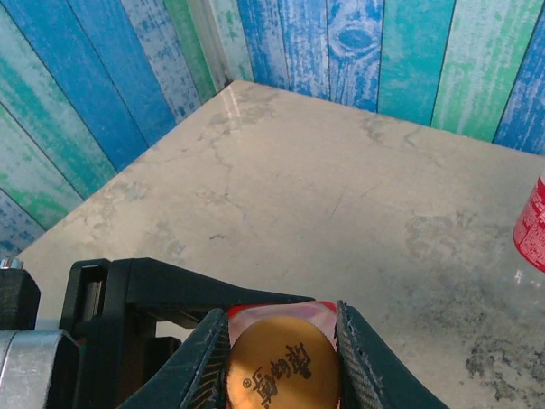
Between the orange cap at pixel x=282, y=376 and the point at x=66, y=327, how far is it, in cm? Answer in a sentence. From the point at x=66, y=327 to the orange cap at pixel x=282, y=376 it is 10.6 cm.
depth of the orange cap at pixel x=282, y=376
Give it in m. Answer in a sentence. In this image, the depth of the orange cap at pixel x=282, y=376 is roughly 0.074 m.
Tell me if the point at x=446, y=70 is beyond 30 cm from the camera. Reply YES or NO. YES
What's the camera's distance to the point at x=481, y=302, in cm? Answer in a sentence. The point at x=481, y=302 has a depth from the camera of 36.4 cm.
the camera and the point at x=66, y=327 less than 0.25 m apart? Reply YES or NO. YES
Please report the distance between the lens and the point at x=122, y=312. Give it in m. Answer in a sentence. The range from the camera to the point at x=122, y=312 is 0.138 m.
